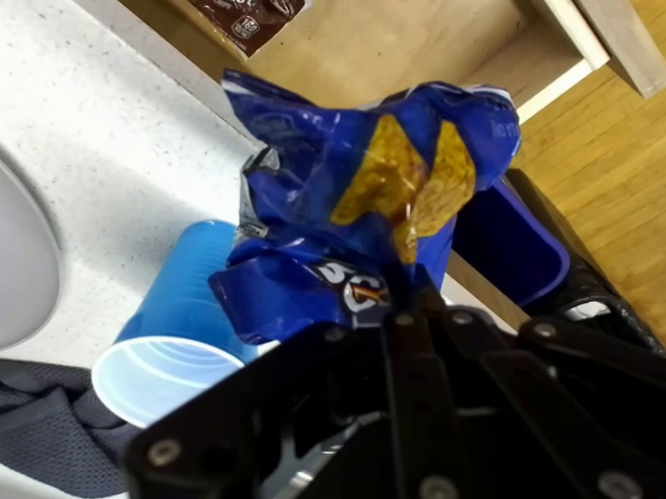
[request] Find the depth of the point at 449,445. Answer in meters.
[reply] Looks like 0.079m.
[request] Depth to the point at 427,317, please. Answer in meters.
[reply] 0.136m from the camera.
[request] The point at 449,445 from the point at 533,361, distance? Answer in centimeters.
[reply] About 3.5cm apart.
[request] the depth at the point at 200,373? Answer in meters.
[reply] 0.314m from the camera.
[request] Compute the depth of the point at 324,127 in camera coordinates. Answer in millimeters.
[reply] I'd estimate 143mm.
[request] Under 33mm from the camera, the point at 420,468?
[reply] No
